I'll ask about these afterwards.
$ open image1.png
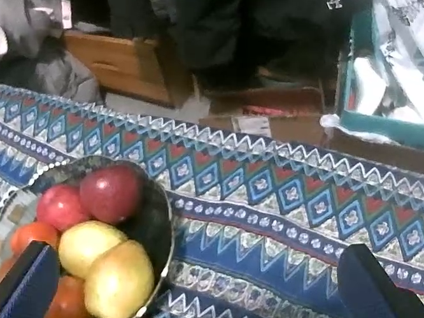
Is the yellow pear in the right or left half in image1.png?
Left
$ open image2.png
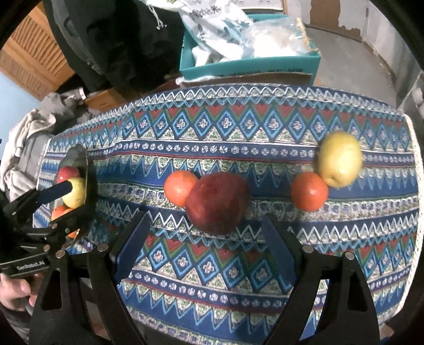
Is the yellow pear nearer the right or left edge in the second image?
Right
